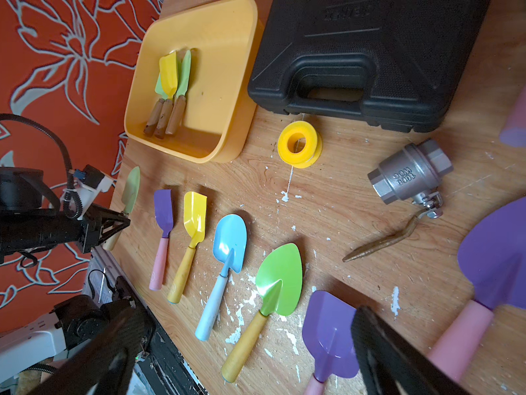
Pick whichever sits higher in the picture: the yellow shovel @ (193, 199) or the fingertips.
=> the yellow shovel @ (193, 199)
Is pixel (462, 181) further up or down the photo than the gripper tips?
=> up
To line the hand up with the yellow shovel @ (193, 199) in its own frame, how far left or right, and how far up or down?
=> left by 10.8 cm, down by 11.6 cm
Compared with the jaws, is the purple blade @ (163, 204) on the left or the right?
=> left
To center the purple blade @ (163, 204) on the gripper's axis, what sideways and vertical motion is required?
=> left by 19.3 cm, down by 15.7 cm
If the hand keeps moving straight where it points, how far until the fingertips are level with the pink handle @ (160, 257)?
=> 31.0 cm
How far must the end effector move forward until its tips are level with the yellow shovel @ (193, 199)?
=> 31.7 cm
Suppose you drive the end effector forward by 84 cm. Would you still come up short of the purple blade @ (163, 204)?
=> no
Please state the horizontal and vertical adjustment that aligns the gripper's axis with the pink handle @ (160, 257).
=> left by 19.2 cm, down by 24.5 cm
